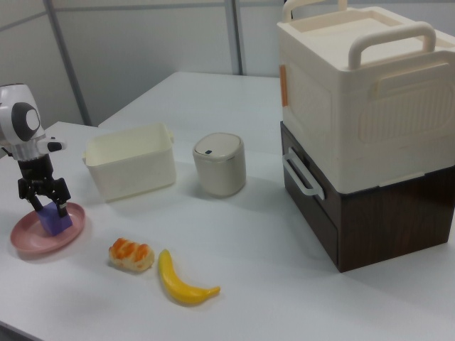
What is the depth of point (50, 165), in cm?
110.6
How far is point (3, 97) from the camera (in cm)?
97.7
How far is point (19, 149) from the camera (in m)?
1.045
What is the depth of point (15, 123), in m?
0.938
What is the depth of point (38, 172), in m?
1.078
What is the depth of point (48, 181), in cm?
109.7
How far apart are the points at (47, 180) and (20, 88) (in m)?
0.234
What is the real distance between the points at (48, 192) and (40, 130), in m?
0.160
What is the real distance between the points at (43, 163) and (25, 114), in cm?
16.3
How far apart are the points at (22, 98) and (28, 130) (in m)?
0.094
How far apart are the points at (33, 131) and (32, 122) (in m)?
0.020
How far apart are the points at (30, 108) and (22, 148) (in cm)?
11.3
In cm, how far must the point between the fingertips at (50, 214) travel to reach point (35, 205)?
4.9
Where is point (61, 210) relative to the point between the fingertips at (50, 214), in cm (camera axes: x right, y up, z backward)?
4.2, 1.3, 3.4
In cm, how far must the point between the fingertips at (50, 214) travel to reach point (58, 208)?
5.6
